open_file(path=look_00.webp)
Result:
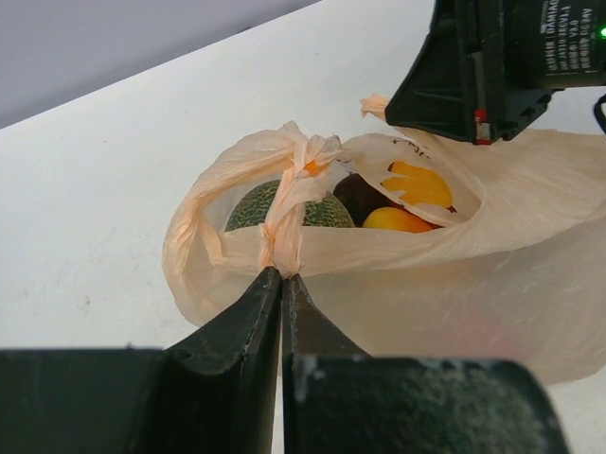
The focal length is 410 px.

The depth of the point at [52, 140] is 20 inches.
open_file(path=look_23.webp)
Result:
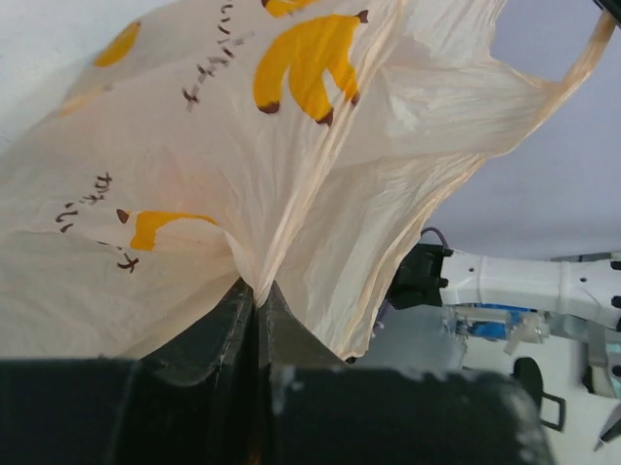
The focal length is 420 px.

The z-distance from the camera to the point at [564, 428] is 81 inches.
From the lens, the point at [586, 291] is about 20 inches away.
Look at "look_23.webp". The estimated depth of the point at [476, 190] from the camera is 33 inches.
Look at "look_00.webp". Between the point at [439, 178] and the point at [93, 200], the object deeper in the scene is the point at [93, 200].
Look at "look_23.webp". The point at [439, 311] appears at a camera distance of 40 inches.
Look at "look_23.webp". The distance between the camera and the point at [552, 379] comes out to 85 inches.
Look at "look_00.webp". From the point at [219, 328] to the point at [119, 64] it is 22 inches.
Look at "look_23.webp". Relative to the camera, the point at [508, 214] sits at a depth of 33 inches.
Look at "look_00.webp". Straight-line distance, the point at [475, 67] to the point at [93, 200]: 17 inches.
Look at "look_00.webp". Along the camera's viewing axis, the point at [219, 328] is 3 inches out.
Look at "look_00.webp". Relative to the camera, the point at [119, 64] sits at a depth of 22 inches.
